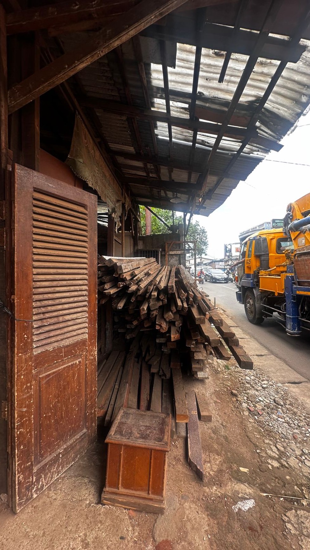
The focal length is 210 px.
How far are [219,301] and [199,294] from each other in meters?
9.13

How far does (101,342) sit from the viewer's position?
364 centimetres

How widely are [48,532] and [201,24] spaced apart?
4299 millimetres

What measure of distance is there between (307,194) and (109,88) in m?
4.97

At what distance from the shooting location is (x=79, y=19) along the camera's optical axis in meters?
1.74

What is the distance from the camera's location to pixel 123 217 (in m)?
6.14

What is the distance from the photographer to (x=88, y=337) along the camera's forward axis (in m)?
2.31

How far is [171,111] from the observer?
117 inches

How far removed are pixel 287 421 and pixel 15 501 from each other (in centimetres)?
329

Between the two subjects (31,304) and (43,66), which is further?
(43,66)

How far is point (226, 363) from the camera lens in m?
4.79

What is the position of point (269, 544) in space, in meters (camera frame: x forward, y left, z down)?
(1.65, -0.88, 2.08)

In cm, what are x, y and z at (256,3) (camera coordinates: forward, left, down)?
(173, -82, -220)

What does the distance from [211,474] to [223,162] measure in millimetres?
4510

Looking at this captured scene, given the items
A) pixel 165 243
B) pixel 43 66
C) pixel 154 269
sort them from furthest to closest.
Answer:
1. pixel 165 243
2. pixel 154 269
3. pixel 43 66

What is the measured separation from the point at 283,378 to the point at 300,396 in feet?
1.98

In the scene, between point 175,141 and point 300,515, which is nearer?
point 300,515

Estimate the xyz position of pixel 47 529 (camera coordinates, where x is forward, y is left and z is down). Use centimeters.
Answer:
(164, 82, 195)

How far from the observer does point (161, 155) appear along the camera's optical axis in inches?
169

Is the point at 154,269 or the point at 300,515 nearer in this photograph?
the point at 300,515

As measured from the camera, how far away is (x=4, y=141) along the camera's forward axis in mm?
1676

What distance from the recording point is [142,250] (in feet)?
31.4

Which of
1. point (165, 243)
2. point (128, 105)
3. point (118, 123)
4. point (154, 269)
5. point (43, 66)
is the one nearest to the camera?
point (43, 66)
